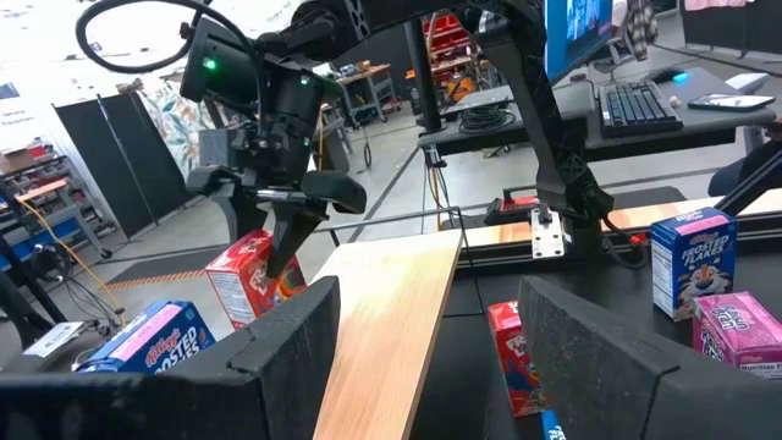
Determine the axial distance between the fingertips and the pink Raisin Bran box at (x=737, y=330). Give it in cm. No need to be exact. 16
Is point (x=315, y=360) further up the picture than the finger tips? no
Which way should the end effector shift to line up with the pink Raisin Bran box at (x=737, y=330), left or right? right
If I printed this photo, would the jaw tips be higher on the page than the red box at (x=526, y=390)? yes
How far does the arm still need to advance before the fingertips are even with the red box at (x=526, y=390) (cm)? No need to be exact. 23
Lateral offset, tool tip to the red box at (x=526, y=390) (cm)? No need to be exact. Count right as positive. 13
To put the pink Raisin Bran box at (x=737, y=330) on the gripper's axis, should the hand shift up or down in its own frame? down
